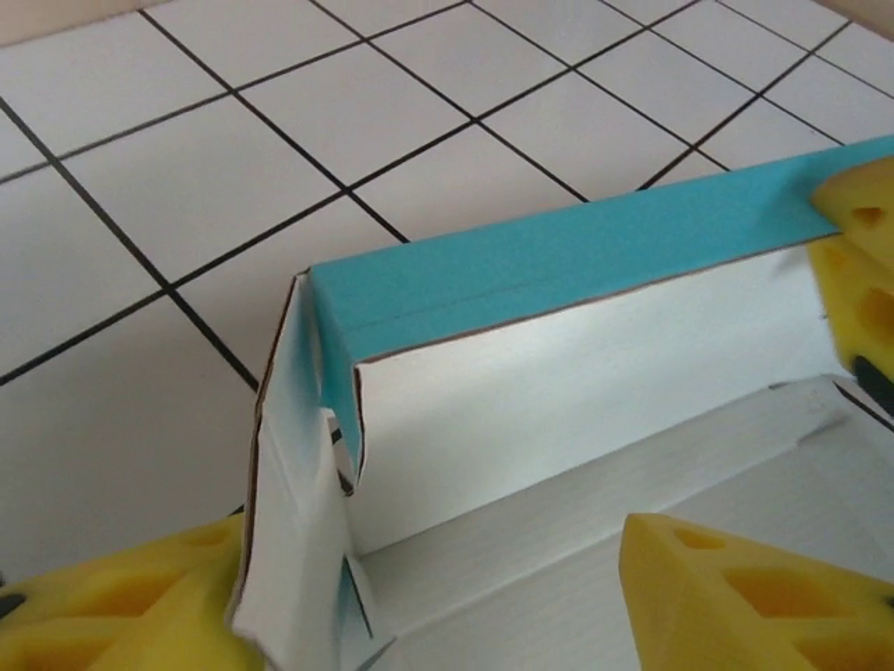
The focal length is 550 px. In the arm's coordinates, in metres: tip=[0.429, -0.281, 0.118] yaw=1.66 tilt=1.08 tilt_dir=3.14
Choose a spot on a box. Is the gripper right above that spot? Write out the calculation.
Box: at (405, 530)
Where the gripper would land: (399, 628)
Error right in the image ≈ 0.000 m
Error up in the image ≈ 0.028 m
Image right, in the arm's axes = (cos(yaw), sin(yaw)) = (cos(1.66), sin(1.66)) = (-0.089, 0.996)
Image up, in the arm's axes = (-sin(yaw), cos(yaw)) = (-0.996, -0.089)
Move = error right × image right + error up × image up = 0.000 × (-0.089, 0.996) + 0.028 × (-0.996, -0.089) = (-0.028, -0.002) m
Goal = tip + move = (0.429, -0.281) + (-0.028, -0.002) = (0.401, -0.283) m
Distance to move = √((-0.028)² + (-0.002)²) = 0.028 m
Lined up (within 0.02 m)? 0.028 ≥ 0.02, so no
